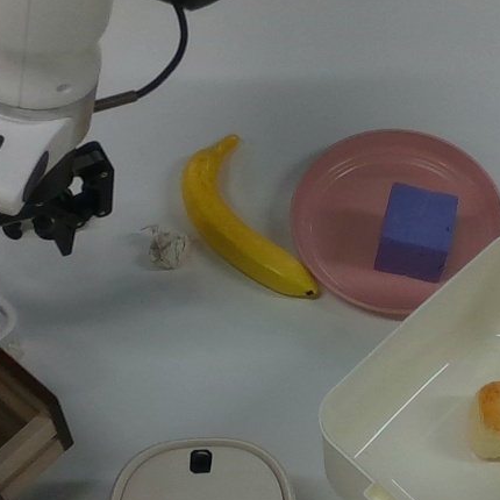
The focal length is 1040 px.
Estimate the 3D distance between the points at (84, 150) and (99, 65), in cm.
13.1
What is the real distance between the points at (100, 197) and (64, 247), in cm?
6.4
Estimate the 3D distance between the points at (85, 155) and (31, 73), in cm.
16.5
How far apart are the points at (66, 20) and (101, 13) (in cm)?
2.5
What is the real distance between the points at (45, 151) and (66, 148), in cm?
3.3
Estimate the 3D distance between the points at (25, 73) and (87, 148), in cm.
16.8
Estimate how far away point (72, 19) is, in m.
0.540
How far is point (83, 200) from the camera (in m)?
0.775
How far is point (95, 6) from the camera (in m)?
0.545
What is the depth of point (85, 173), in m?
0.739
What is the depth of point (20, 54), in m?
0.552
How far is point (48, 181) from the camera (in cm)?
66.8
